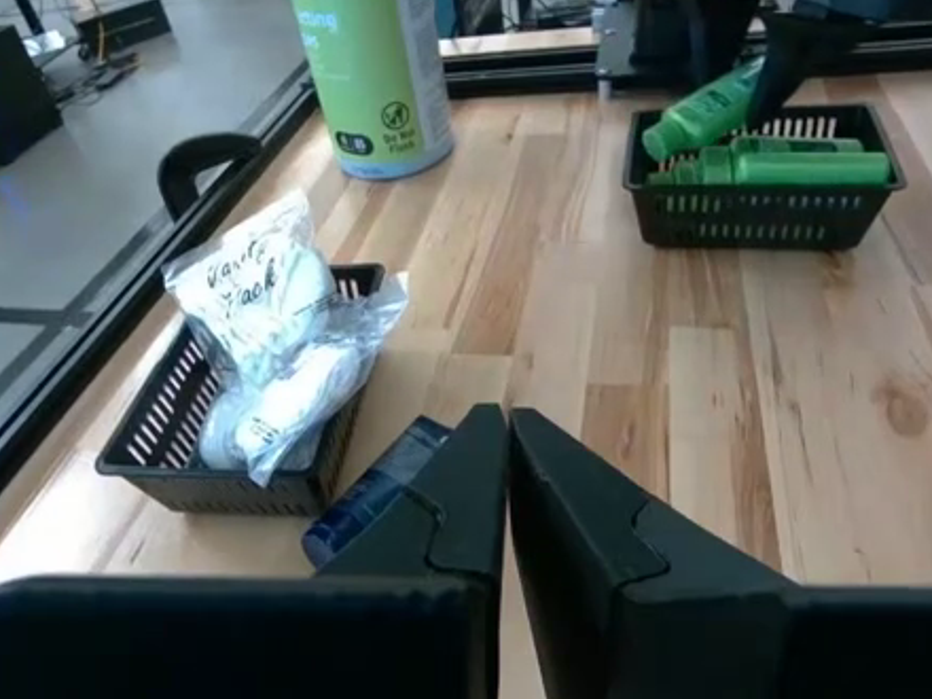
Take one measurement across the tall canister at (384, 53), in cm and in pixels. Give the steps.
Actual span ≈ 10.6 cm
Edges: (309, 65), (437, 46)
Span in pixels = √((437 - 309)² + (65 - 46)²) = 129 px
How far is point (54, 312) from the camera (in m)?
2.235
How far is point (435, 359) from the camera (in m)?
0.424
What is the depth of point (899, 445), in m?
0.321
